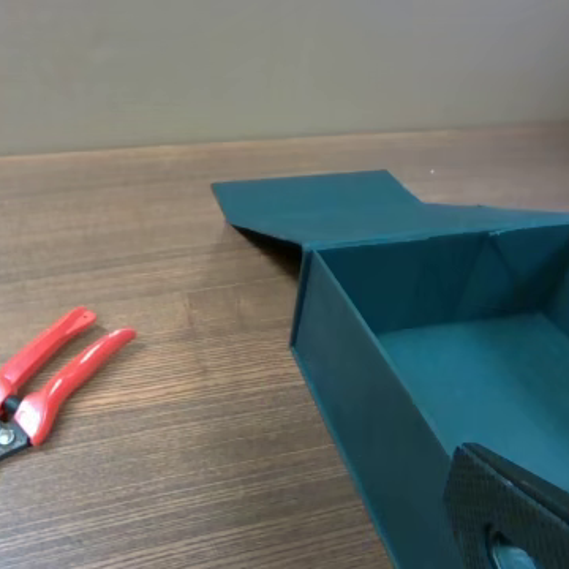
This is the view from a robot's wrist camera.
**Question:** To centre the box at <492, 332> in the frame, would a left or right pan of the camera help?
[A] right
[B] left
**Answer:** [A]

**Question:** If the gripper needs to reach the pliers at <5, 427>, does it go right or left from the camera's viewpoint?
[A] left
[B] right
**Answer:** [A]

